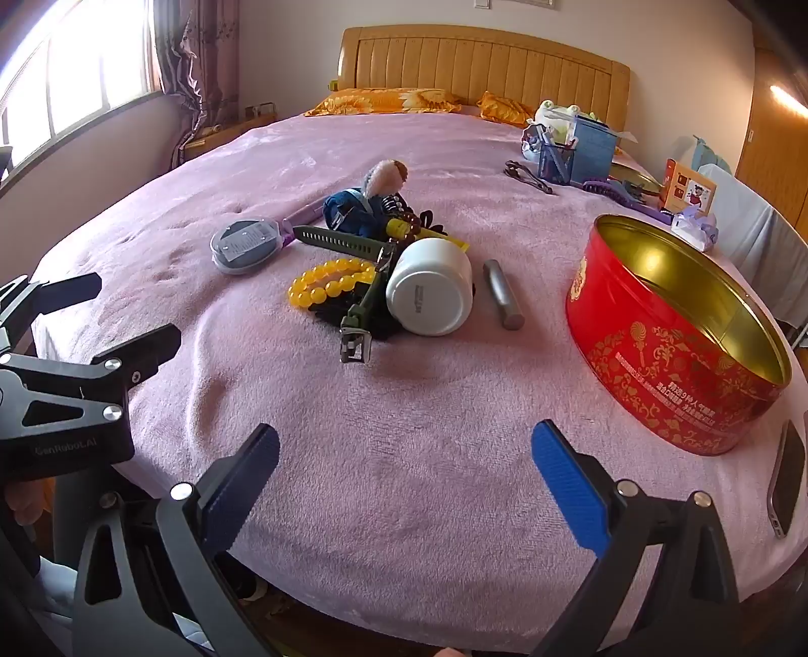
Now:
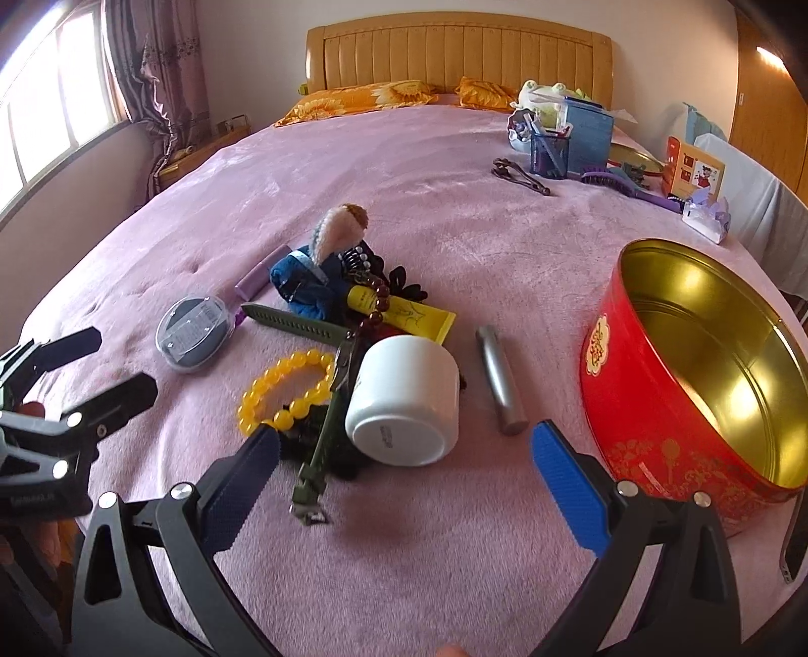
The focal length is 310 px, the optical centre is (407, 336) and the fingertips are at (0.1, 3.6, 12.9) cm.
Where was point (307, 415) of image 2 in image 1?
[353, 289]
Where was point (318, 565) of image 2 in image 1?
[348, 400]
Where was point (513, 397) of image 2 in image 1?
[513, 300]
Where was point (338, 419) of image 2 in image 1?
[380, 287]
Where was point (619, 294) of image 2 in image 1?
[598, 242]
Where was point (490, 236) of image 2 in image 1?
[498, 212]
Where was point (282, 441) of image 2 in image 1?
[328, 308]
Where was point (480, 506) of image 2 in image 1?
[487, 366]
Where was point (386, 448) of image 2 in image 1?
[415, 313]
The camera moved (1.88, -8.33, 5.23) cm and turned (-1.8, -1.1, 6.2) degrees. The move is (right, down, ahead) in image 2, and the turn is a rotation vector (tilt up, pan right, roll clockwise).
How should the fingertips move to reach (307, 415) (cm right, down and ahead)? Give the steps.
Match in image 1: (353, 289)
Lens distortion: small
Corrected for the turn = (353, 289) rotated by (1.8, 1.1, -6.2) degrees = (354, 285)
Disparity in y = 285 - 415 = -130 px
Pixels from centre = 285 - 336 = -51 px
Depth = (focal length × move down - pixels from centre × move ahead) / disparity = (310 × (-8.33) - (-51) × 5.23) / (-130) = (-2582.3 - (-266.73)) / (-130) = -2315.57 / (-130) = 17.8 cm
Right of the camera ≈ -6.1 cm
Down from the camera ≈ 4.8 cm
From the fingertips = (right, down, depth) - fingertips = (-6.1, 4.8, 17.8) - (0.1, 3.6, 12.9) = (-6.2, 1.2, 4.9) cm
Between the fingers? no
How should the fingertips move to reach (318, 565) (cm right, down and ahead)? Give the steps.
Match in image 1: (348, 400)
Lens distortion: too large to triangulate
Depth ≈ 12.2 cm
Right of the camera ≈ -4.5 cm
Down from the camera ≈ 11.7 cm
From the fingertips = (right, down, depth) - fingertips = (-4.5, 11.7, 12.2) - (0.1, 3.6, 12.9) = (-4.6, 8.1, -0.7) cm
Between the fingers? no
